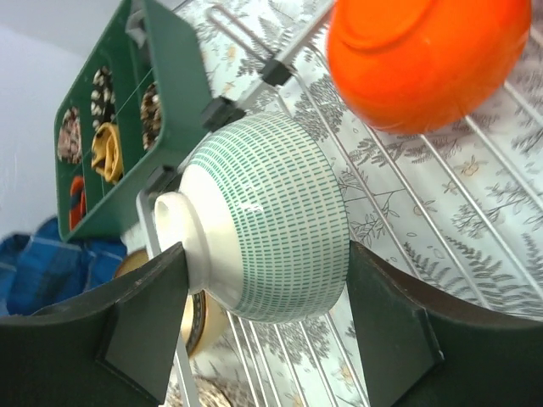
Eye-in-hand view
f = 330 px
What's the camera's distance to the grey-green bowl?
129 millimeters
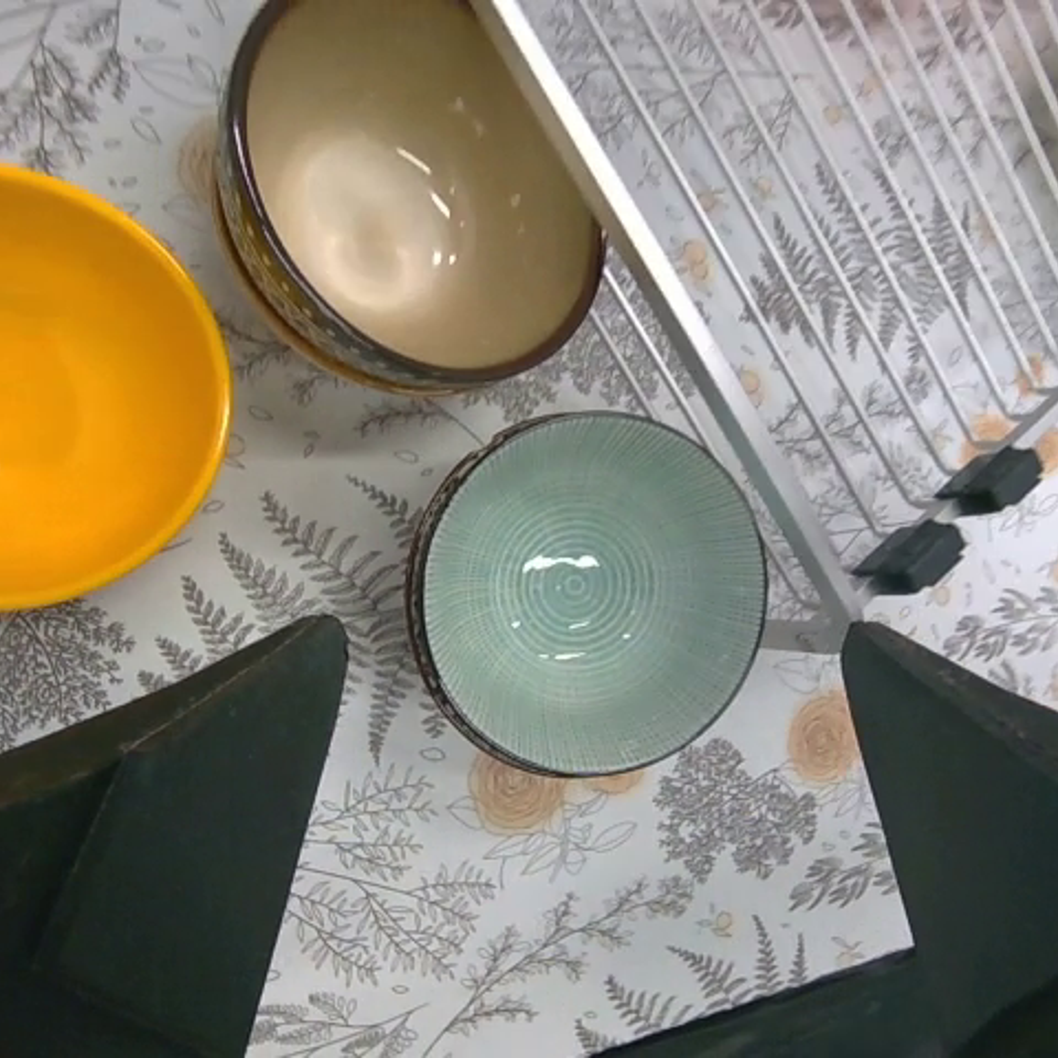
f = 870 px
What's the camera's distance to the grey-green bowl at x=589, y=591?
292 millimeters
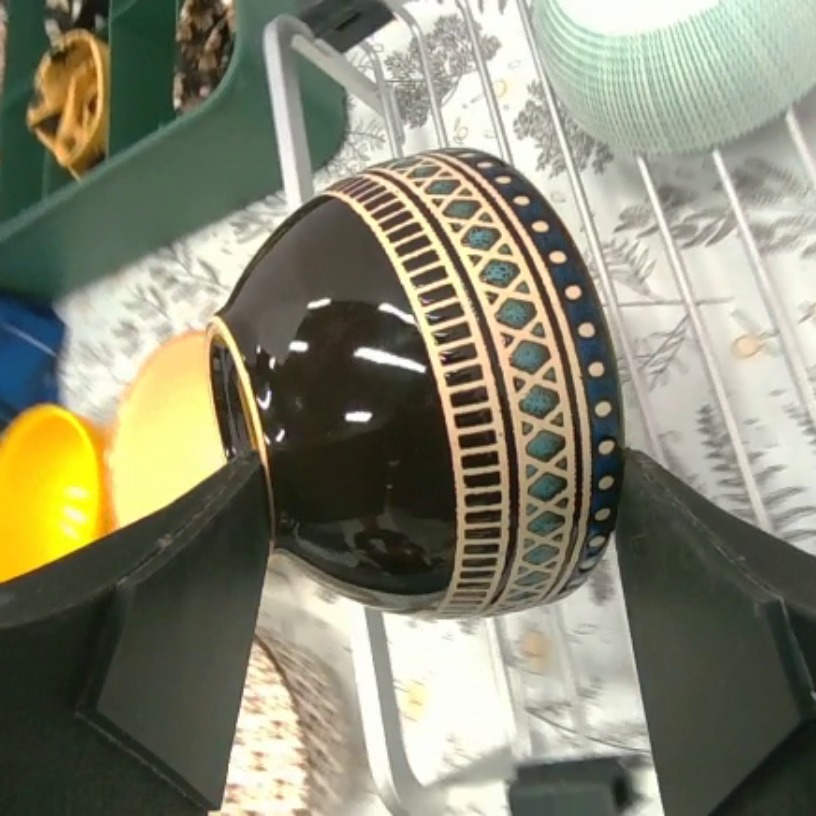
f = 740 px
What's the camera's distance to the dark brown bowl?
128 millimeters
